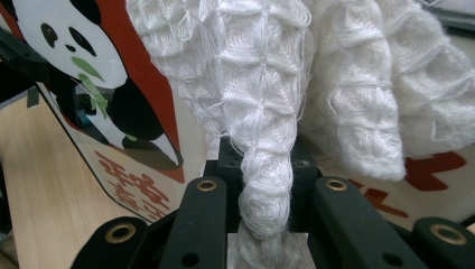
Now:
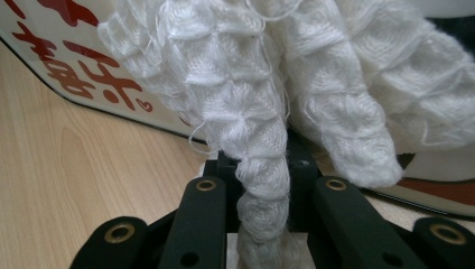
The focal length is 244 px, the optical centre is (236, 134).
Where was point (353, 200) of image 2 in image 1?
on the gripper
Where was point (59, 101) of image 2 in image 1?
[107, 200]
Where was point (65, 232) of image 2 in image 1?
out of view
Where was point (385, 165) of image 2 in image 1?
moved
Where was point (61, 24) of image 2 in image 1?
[147, 199]
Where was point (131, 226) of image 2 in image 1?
on the gripper
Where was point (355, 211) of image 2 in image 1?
on the gripper
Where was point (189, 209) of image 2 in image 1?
on the gripper
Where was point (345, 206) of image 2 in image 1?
on the gripper
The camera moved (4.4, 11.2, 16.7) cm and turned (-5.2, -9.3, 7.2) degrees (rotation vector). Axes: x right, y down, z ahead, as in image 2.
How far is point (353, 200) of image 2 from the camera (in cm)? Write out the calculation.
Match in image 1: it moves with the camera, so can't triangulate
Estimated depth ≈ 6.6 cm
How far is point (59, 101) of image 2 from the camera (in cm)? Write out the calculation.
Match in image 1: (107, 200)
Lens distortion: small
With the camera's turn undone = (107, 200) rotated by (5.2, 9.3, -7.2) degrees = (163, 185)
Shift in x = 163 - 59 = 104 px
Pixels from centre = 163 - 236 = -73 px
Depth = (focal length × move right - pixels from centre × move ahead) / shift = (244 × 4.4 - (-73) × 16.7) / 104 = (1073.6 - (-1219.1)) / 104 = 2292.7 / 104 = 22.0 cm
